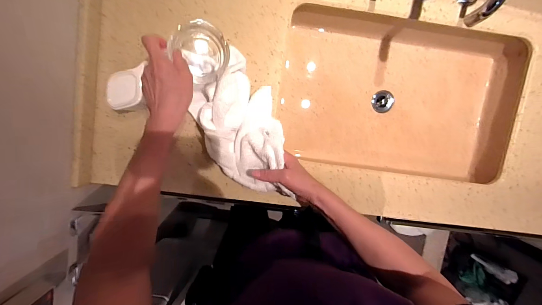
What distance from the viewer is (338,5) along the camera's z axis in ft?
1.822

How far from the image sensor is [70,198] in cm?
54.0

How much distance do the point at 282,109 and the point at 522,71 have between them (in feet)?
1.940

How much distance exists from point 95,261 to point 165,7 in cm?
50.3

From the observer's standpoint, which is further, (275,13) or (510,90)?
(510,90)

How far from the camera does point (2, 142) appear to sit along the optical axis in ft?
1.343

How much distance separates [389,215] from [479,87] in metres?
0.453

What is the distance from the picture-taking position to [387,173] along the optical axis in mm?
607

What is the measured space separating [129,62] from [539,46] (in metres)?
0.929

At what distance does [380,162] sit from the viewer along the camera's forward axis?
0.723m

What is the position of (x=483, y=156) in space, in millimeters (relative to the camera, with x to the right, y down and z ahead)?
(581, 11, 685)

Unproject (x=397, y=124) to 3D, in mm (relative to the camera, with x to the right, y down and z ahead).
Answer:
(357, -78, 707)

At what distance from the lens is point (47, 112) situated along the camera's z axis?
18.75 inches

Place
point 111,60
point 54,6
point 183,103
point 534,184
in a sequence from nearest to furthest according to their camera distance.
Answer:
point 183,103 < point 54,6 < point 111,60 < point 534,184

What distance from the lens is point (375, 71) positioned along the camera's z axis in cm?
68.5

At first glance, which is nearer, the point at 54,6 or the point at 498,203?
the point at 54,6

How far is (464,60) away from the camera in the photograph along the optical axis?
2.268ft

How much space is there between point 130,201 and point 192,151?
25.2cm

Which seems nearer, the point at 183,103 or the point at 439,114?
the point at 183,103

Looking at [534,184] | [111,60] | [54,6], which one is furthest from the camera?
[534,184]

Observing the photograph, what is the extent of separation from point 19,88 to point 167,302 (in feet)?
2.138

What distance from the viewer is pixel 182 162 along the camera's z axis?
0.581 m

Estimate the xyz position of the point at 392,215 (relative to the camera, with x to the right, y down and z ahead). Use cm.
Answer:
(30.1, 15.7, 62.3)
